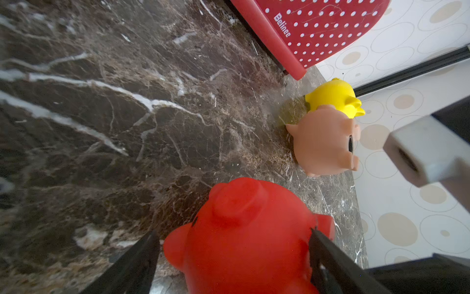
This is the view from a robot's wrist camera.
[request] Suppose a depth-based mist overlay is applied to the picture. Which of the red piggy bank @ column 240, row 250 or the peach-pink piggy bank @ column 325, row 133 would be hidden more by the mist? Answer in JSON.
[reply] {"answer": "the peach-pink piggy bank"}
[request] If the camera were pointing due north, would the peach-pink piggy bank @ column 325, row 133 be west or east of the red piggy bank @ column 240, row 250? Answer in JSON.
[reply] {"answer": "east"}
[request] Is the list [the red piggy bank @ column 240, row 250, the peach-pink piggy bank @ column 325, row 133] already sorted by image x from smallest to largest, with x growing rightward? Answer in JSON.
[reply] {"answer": "yes"}
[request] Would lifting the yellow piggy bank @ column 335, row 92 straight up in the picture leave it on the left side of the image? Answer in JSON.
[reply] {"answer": "no"}
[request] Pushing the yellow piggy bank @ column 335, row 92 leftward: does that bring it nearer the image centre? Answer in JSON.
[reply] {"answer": "yes"}
